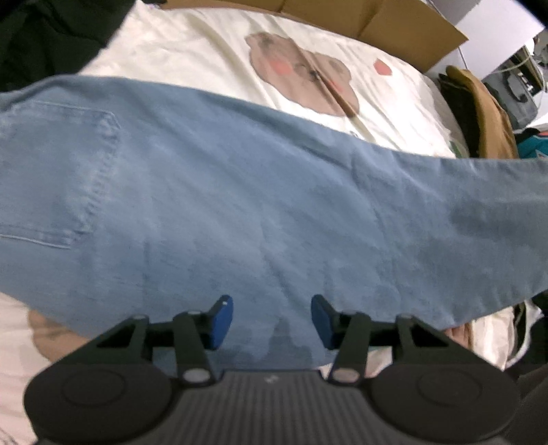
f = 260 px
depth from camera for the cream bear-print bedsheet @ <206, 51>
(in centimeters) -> roughly 32.3 cm
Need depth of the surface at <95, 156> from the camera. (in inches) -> roughly 8.9 in
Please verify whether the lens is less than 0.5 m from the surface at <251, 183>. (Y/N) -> Y
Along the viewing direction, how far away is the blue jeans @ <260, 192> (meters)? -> roughly 0.272 m
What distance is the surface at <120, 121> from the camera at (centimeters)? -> roughly 23.5 cm
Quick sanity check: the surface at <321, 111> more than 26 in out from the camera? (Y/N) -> N
